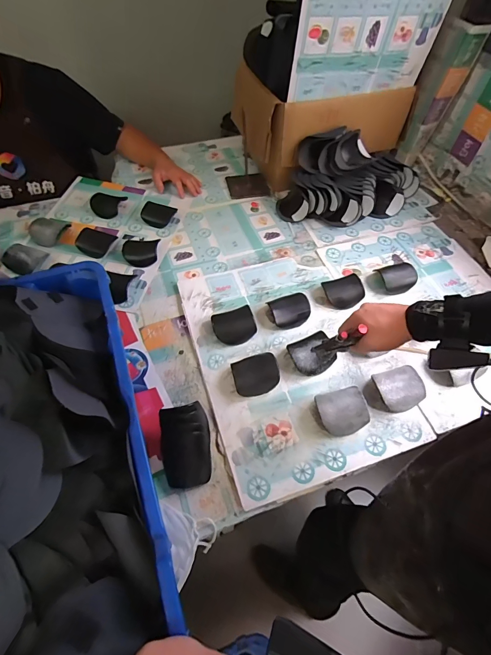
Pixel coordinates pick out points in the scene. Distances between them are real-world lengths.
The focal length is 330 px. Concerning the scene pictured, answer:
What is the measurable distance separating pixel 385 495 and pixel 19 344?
0.629m

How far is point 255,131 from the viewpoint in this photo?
92.6 centimetres

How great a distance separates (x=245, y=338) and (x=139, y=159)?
79.5cm

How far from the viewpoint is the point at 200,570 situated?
100.4cm

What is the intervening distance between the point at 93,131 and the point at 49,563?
118.2 cm

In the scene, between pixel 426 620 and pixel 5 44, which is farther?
pixel 5 44

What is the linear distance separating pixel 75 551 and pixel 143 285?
58.2cm

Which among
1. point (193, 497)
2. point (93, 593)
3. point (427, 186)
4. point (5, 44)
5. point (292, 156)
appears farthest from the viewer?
point (5, 44)

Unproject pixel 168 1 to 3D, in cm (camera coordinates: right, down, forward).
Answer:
(-30.6, -130.0, 132.5)

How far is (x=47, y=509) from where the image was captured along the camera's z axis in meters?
0.403

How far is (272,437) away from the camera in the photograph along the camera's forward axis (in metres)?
0.624

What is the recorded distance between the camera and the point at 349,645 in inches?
36.51

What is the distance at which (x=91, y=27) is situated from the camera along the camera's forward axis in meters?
1.440

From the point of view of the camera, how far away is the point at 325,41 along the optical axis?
2.538 feet

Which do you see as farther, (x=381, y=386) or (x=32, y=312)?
(x=381, y=386)

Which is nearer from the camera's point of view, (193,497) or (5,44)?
(193,497)

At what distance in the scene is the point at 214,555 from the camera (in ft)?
3.472

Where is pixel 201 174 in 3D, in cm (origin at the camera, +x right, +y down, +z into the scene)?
(-14.9, -51.5, 111.9)

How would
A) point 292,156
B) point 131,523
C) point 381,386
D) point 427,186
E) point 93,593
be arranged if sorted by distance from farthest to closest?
1. point 427,186
2. point 292,156
3. point 381,386
4. point 131,523
5. point 93,593

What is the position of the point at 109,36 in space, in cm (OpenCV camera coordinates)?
(-61.0, -129.9, 148.7)

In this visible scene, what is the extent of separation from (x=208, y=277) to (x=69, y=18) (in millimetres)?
1447

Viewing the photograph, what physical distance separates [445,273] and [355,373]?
16.32 inches

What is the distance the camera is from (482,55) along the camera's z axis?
2.964 ft
